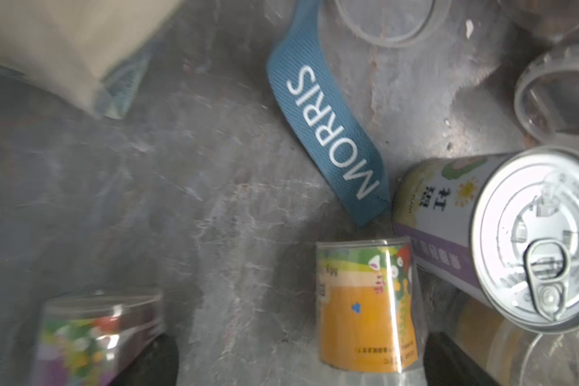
### What's the forward offset of the blue strap at (340, 148) from the fingertips along the tool axis? Answer in inches.
Something like 5.1 inches.

### The blue strap at (340, 148) is on the left or the right of the end effector?
Right for the blue strap at (340, 148).

### Looking down the gripper's axis, how far ahead of the tips is the pull-tab metal can? Answer in inches.
Approximately 2.0 inches.

